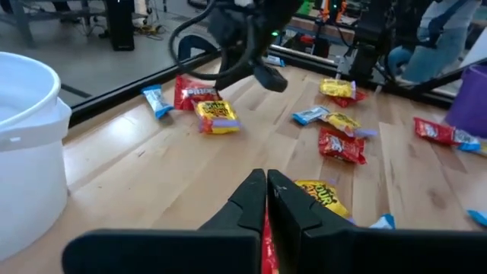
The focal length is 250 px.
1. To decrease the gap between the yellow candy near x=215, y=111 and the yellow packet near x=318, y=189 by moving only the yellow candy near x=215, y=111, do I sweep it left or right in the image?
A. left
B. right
B
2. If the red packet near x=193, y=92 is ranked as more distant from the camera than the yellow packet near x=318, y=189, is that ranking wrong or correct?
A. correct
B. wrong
A
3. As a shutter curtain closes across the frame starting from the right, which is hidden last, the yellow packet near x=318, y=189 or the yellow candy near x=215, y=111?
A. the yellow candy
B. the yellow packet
A
